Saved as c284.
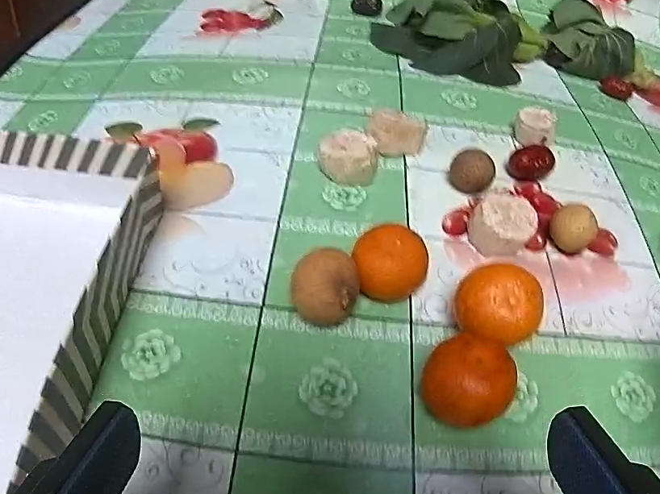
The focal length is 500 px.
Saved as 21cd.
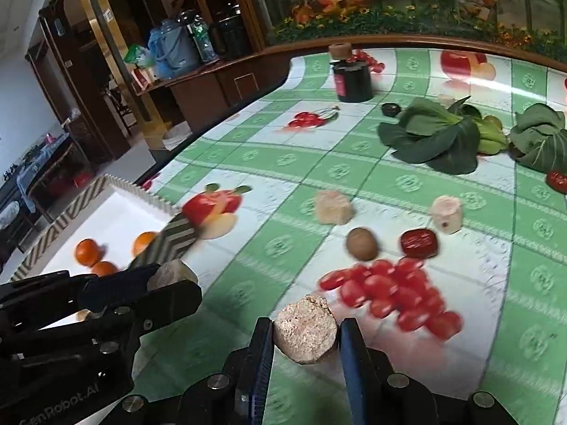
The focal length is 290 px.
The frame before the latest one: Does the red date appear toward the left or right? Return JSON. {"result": "right"}
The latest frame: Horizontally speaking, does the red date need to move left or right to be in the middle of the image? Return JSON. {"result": "left"}
